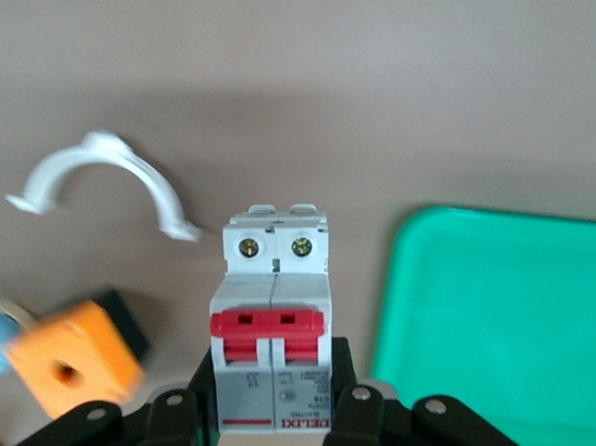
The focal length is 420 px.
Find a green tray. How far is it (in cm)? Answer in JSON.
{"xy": [518, 314], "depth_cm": 38.1}
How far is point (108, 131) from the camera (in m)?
0.344
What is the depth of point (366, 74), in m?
0.324
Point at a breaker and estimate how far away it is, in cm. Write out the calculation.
Position in the image: (271, 313)
Endpoints: (210, 318), (330, 318)
Apparent span = 330 - 210 = 120 px
Physical span: about 3.7 cm
Distance from the camera = focal length * physical span / apparent span = 420 * 3.7 / 120 = 12.9 cm
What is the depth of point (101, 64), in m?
0.328
